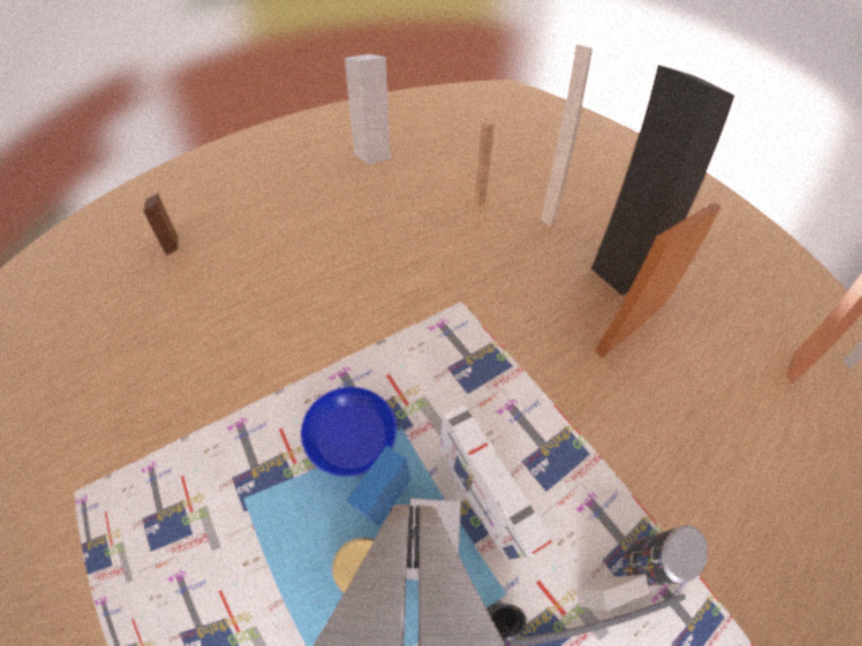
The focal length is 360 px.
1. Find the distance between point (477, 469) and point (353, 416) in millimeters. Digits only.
233
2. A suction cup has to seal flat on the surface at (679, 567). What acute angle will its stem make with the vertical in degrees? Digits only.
0
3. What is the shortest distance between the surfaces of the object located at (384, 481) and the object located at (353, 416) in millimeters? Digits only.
12
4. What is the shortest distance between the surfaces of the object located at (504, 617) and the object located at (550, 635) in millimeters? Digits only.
15
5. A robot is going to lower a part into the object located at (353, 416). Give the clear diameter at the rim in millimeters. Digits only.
134
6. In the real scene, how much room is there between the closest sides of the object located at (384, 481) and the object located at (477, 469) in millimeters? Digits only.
56
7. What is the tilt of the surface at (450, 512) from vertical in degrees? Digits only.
90
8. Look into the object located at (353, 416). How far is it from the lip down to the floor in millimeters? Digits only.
23
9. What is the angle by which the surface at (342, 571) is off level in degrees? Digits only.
1
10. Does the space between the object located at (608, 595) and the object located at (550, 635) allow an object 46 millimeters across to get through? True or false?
false
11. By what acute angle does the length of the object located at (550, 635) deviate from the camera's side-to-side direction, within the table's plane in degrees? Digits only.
1
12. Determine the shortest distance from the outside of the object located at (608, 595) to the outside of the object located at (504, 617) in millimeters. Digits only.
86
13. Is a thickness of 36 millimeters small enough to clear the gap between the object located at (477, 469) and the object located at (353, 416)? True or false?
true
